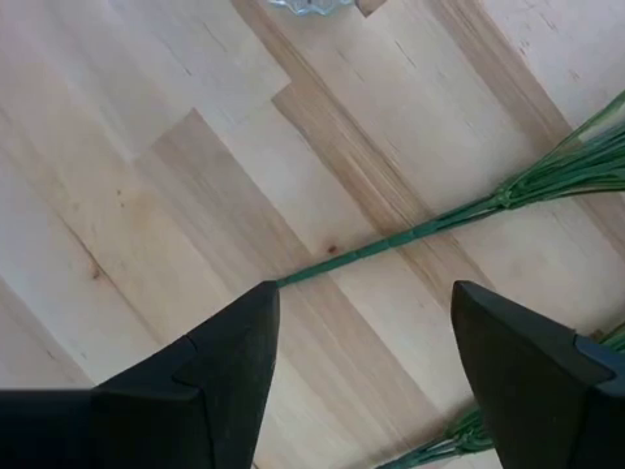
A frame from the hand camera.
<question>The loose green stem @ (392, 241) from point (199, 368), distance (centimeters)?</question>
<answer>14.9 centimeters.</answer>
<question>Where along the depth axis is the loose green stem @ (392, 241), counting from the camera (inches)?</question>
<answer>7.9 inches.</answer>
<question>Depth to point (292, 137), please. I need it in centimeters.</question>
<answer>20.2 centimeters.</answer>
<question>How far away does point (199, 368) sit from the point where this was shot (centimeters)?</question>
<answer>6.3 centimeters.</answer>
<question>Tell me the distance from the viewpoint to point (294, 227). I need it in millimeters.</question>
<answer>207 millimeters.</answer>
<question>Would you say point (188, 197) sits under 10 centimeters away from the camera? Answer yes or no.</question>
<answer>No.</answer>
